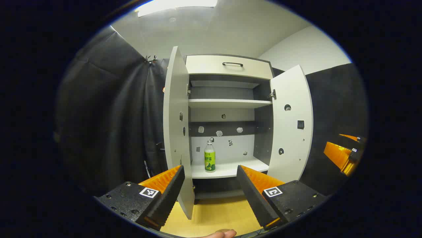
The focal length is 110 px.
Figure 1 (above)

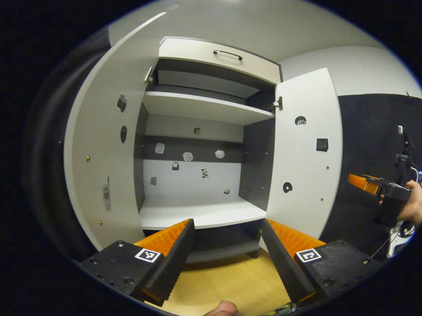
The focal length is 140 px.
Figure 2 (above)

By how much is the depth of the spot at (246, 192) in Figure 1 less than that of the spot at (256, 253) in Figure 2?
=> 0.400 m.
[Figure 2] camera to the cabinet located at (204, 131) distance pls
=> 0.650 m.
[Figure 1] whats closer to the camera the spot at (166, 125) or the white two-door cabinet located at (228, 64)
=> The spot at (166, 125).
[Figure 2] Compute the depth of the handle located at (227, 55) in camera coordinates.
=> 0.389 m.
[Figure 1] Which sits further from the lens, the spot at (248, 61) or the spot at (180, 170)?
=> The spot at (248, 61).
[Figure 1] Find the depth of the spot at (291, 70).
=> 0.316 m.
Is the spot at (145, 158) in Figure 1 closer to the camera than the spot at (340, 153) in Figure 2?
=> No.
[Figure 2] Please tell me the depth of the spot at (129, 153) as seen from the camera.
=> 0.303 m.
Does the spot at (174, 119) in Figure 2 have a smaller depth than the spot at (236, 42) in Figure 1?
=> Yes.
